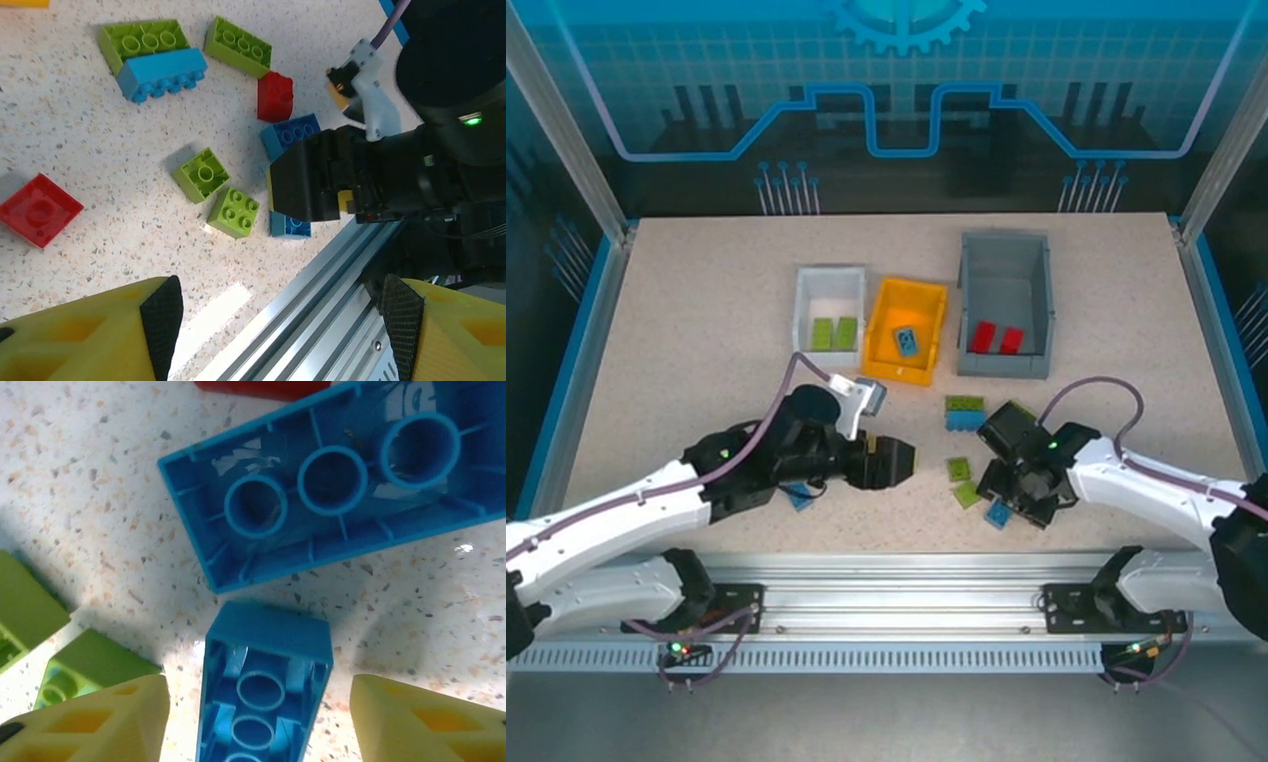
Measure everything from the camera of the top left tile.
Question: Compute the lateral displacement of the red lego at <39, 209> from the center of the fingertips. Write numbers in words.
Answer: Left one hundred forty-one millimetres

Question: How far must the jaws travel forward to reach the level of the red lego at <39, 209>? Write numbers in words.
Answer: Ninety-two millimetres

